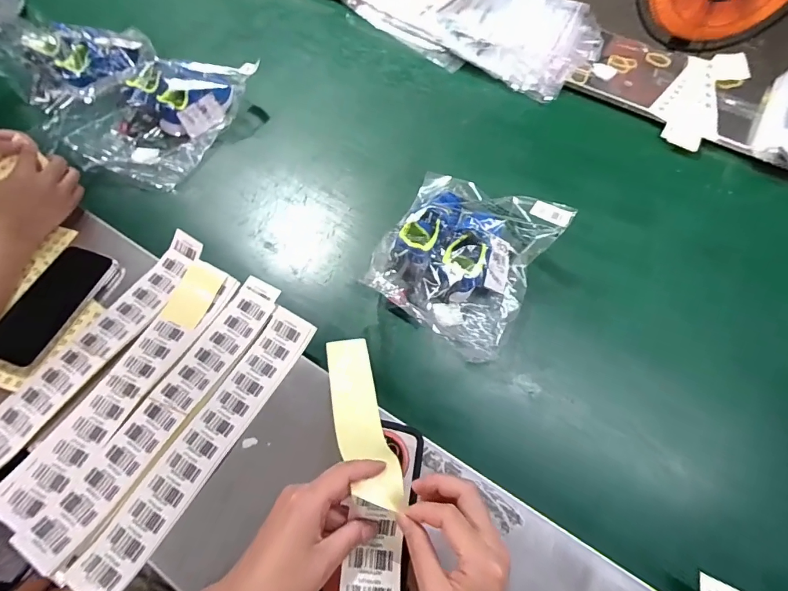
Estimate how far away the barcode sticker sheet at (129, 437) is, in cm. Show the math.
Opposite edges: (279, 291), (22, 556)
Real span ≈ 41.7 cm
Span in pixels = √((279 - 22)² + (556 - 291)²) = 369 px
Focal length ≈ 400 px
Depth = focal length × real span / span in pixels = 400 × 41.7 / 369 = 45.2 cm
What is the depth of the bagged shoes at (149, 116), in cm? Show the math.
Opposite edges: (74, 162), (258, 62)
Real span ≈ 36.6 cm
Span in pixels = √((258 - 74)² + (162 - 62)²) = 209 px
Depth = focal length × real span / span in pixels = 400 × 36.6 / 209 = 70.0 cm
